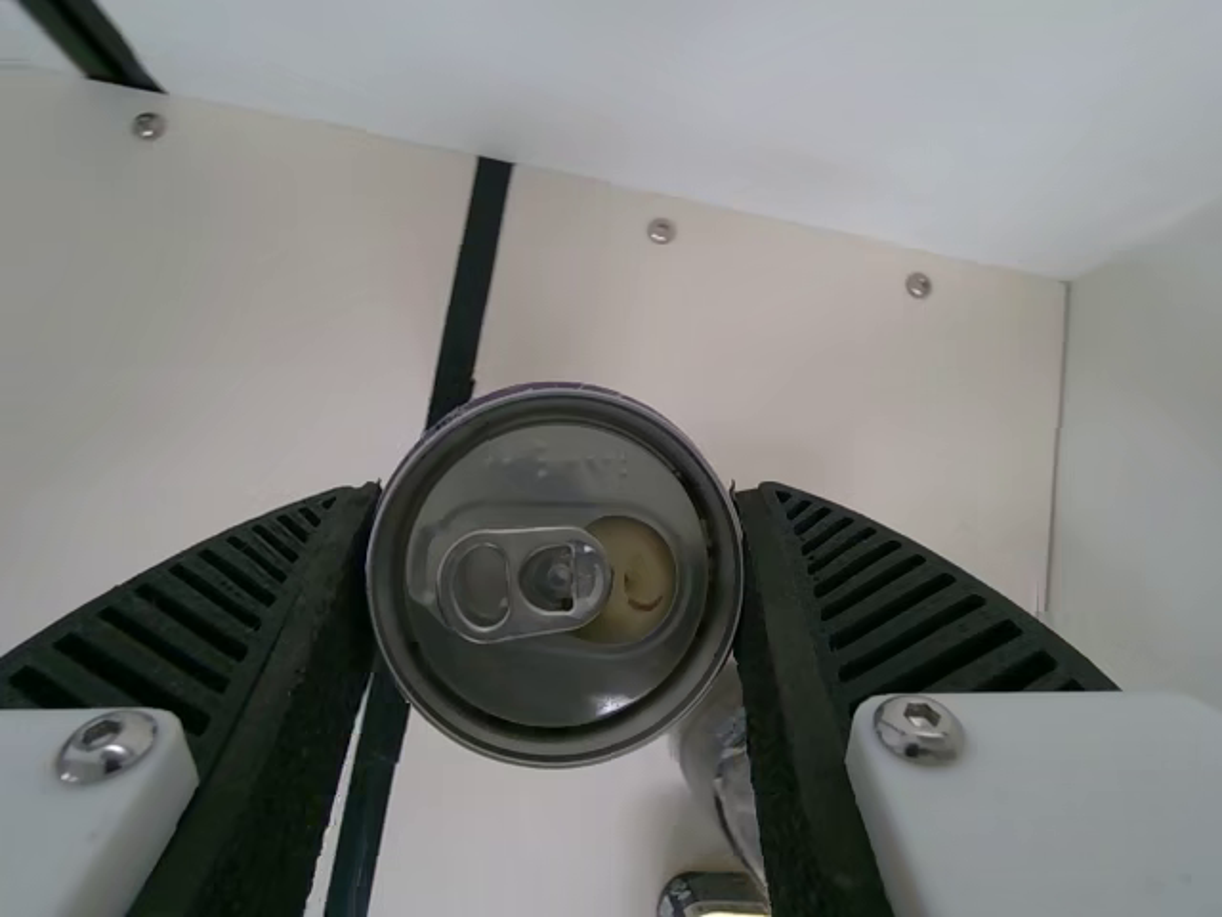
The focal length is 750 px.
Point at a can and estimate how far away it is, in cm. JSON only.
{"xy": [659, 669], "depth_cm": 10.7}
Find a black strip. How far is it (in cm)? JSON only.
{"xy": [468, 308], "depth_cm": 36.6}
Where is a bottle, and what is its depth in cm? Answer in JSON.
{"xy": [713, 761], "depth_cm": 25.2}
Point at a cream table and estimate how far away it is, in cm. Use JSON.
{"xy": [210, 308], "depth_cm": 35.2}
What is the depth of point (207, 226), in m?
0.358
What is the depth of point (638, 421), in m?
0.111
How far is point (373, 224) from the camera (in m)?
0.366
